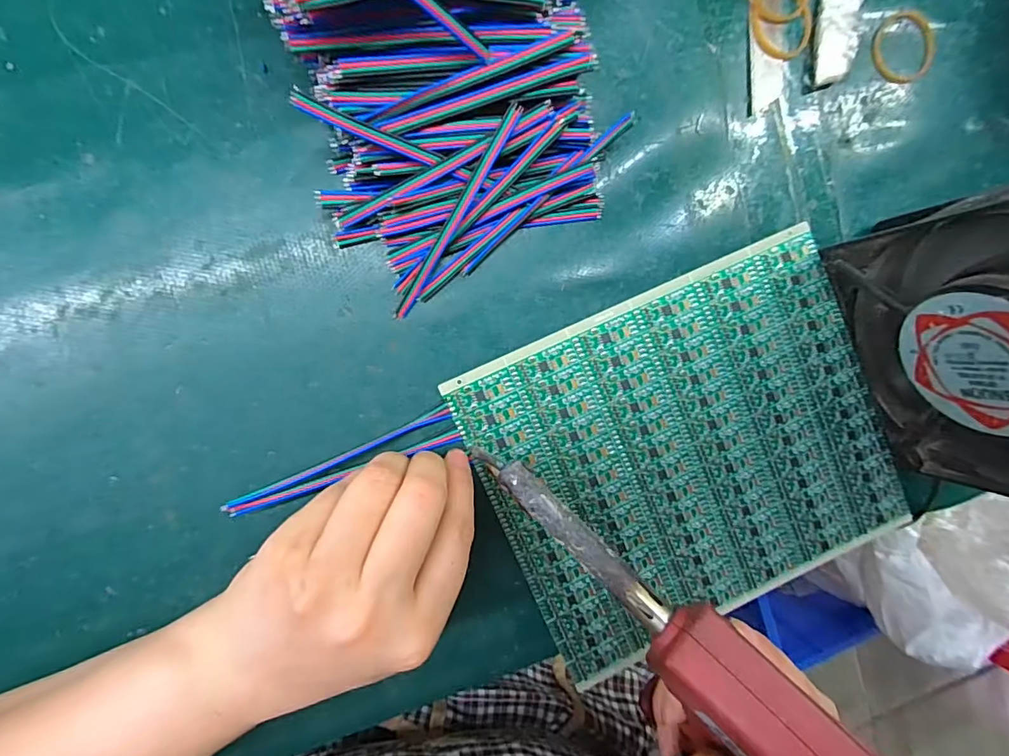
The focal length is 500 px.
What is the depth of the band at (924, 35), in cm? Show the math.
Edges: (903, 10), (903, 84)
Actual size ≈ 3.6 cm
Size in the image = 84 − 10 = 74 px
Distance from the camera = focal length × actual size ÷ size in the image = 500 × 3.6 ÷ 74 = 24.3 cm
